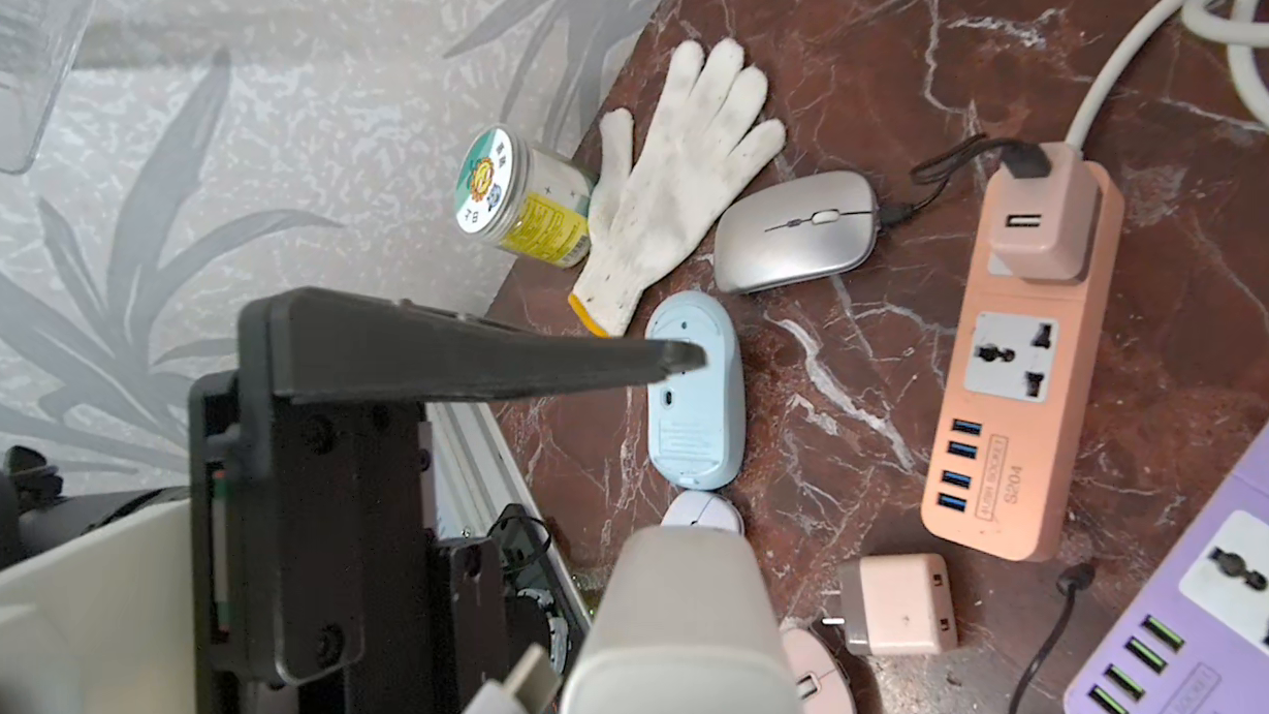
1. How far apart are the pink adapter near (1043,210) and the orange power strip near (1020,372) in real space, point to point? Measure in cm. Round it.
7cm.
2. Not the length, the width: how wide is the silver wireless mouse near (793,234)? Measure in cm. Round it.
6cm.
